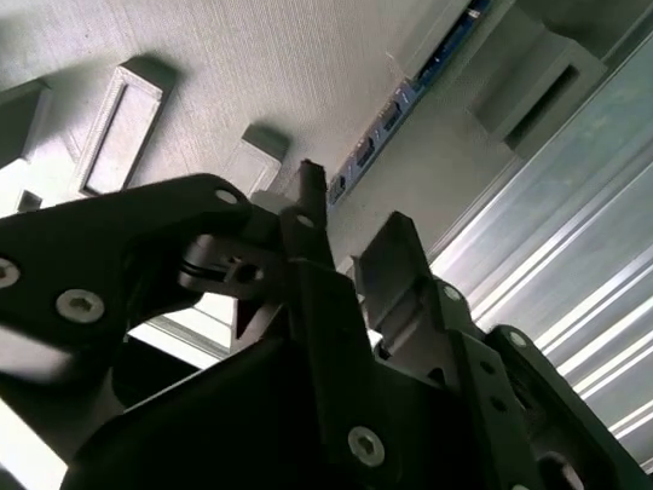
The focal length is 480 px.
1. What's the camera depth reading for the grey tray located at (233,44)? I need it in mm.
163
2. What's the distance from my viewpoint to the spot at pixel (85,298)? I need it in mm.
71
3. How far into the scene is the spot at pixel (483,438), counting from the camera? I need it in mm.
77
